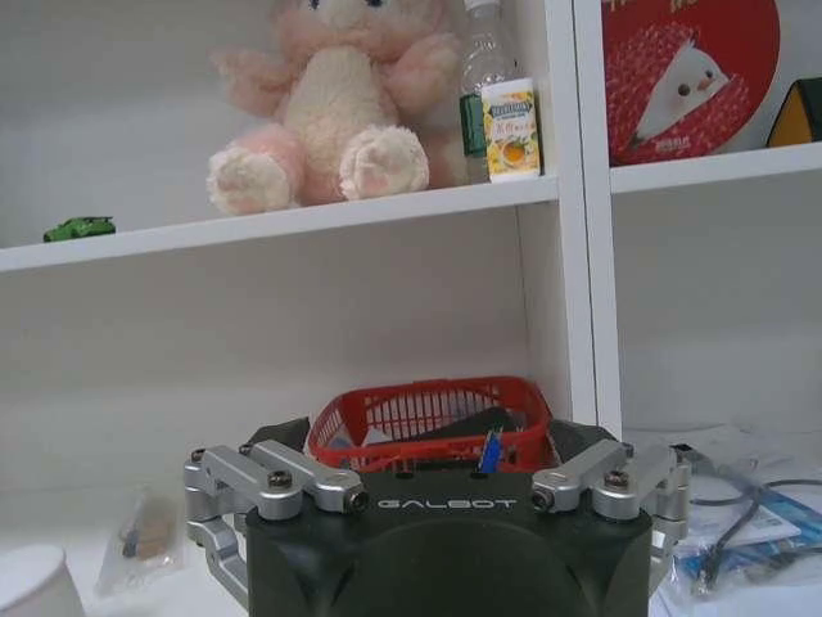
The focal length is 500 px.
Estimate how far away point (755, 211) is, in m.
0.586
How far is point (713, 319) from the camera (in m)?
0.616
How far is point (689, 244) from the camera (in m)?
0.600
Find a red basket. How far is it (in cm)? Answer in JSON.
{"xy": [430, 413], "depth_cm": 65.2}
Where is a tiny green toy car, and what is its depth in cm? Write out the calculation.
Pixel: (77, 228)
Edge pixels: (44, 232), (112, 223)
Apparent size = √((112 - 44)² + (232 - 223)²) = 69 px
Actual size ≈ 7.3 cm
Distance from the camera = focal length · actual size / apparent size = 500 · 7.3 / 69 = 52.9 cm
